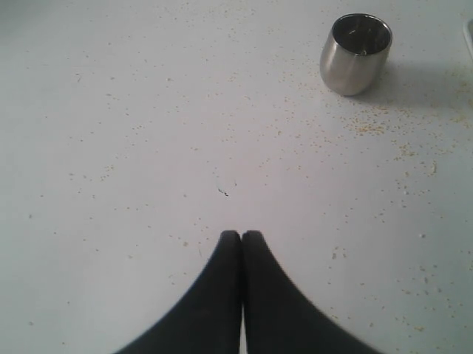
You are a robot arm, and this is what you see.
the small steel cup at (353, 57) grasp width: 69 millimetres
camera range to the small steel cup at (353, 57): 394 millimetres
